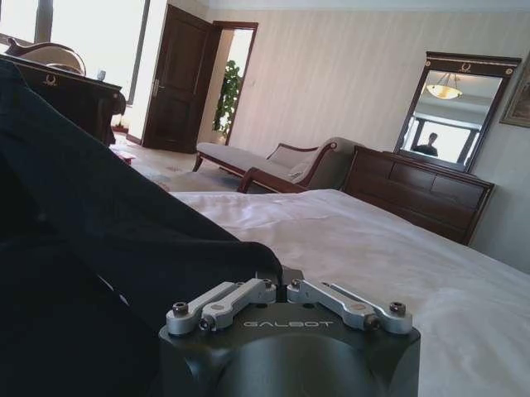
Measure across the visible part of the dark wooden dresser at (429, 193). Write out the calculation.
Physical size ~ 111.6 cm
Opposite edges: (353, 161), (480, 215)
Size in the image = sqrt((480 - 353)**2 + (215 - 161)**2) = 138 px
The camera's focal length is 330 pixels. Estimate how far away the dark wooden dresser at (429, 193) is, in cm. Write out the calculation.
Depth = focal length * physical size / size in the image = 330 * 111.6 / 138 = 266.9 cm
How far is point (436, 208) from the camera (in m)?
2.630
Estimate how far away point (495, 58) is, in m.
2.683
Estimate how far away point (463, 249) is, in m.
1.187
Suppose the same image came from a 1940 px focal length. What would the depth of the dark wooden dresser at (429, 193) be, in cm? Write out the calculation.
Depth = focal length * physical size / size in the image = 1940 * 111.6 / 138 = 1568.9 cm
